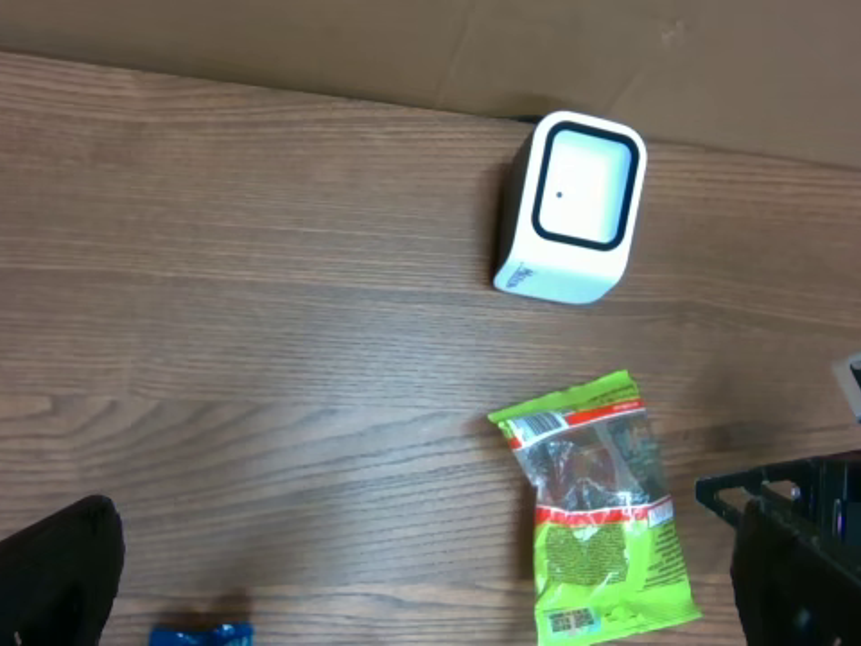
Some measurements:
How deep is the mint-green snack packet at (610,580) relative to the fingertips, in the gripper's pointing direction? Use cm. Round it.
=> 20
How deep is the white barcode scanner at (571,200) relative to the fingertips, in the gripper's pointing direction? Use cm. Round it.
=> 34
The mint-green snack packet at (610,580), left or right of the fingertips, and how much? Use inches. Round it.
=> 5 to the right
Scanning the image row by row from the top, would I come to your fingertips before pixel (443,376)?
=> no
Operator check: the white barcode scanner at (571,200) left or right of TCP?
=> right
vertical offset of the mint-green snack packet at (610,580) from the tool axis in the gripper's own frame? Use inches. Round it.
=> 10 down
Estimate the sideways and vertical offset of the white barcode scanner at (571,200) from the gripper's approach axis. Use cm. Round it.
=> 11 to the right and 3 down
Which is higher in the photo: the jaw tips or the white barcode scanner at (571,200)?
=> the white barcode scanner at (571,200)
